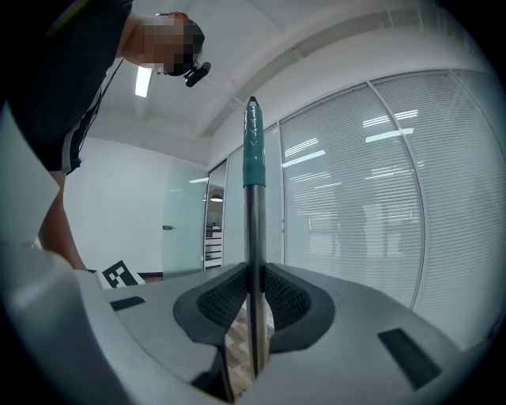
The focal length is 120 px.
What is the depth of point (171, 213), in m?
1.895
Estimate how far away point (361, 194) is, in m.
0.611
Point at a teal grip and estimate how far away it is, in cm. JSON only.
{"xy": [253, 155], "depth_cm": 10.8}
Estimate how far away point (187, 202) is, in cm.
213.5
